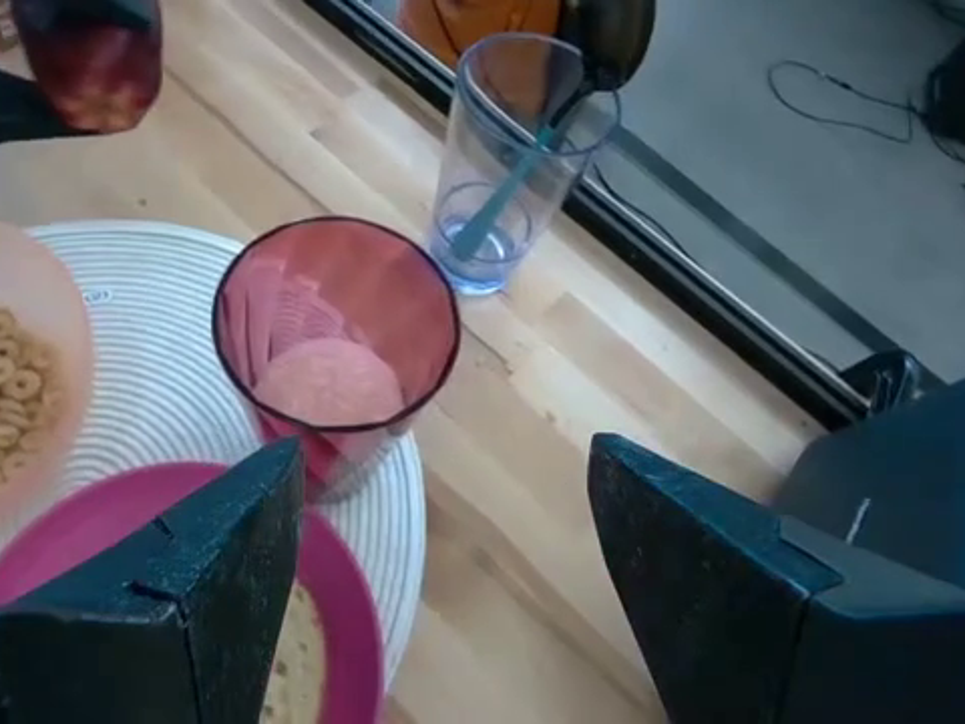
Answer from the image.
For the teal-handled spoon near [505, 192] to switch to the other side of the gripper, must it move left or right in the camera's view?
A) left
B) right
A
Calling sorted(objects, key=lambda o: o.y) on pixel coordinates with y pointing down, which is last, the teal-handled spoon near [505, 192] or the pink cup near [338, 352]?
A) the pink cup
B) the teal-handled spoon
A
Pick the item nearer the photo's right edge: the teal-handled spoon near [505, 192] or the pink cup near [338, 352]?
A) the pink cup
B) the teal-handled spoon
B
